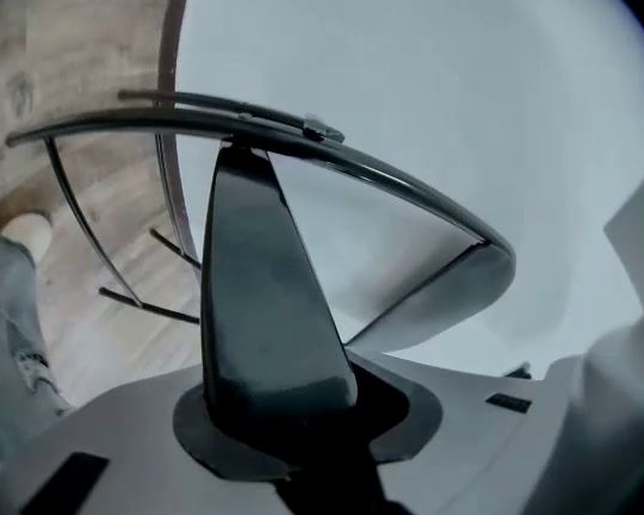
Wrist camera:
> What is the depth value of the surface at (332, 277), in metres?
0.488 metres from the camera.
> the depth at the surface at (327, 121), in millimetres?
245 millimetres or so.
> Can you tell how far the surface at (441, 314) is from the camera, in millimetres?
The depth is 410 millimetres.
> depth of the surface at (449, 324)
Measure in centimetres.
The camera is 42.2 centimetres from the surface at (449, 324).
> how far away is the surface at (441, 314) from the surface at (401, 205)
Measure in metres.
My estimate is 0.308 metres.
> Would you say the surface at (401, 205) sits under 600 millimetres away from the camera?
Yes.
